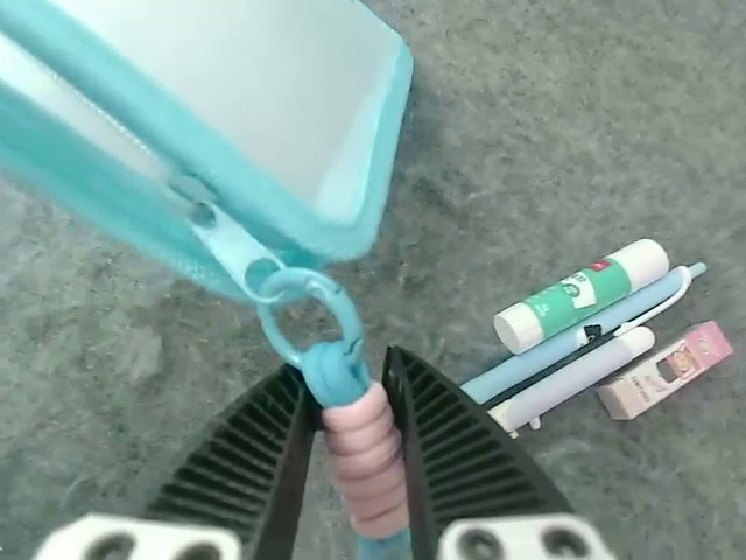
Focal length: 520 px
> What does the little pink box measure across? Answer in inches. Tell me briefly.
Something like 0.7 inches.
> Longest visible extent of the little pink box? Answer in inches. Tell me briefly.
Looks like 2.5 inches.
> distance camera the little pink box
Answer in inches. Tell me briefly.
Roughly 9.0 inches from the viewpoint.
